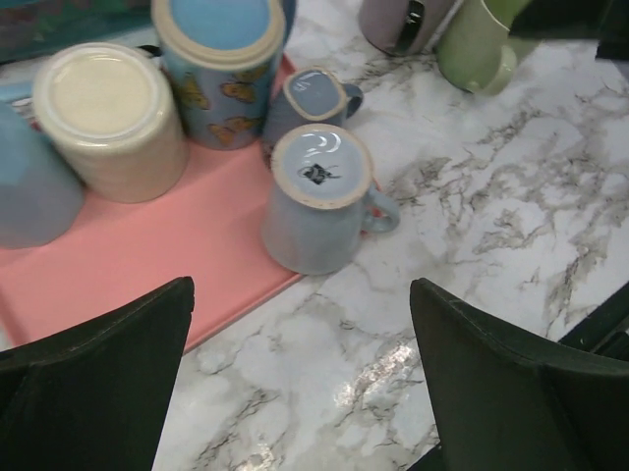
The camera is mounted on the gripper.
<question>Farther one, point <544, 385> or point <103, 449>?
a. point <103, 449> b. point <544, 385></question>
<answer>a</answer>
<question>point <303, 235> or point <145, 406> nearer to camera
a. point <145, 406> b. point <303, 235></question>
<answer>a</answer>
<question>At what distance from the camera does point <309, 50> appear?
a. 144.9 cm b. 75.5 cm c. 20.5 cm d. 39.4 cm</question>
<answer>d</answer>
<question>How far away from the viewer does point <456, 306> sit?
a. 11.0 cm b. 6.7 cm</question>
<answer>a</answer>
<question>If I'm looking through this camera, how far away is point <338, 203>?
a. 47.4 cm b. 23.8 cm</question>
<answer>b</answer>
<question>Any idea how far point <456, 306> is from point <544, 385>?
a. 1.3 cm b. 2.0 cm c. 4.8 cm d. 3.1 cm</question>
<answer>c</answer>
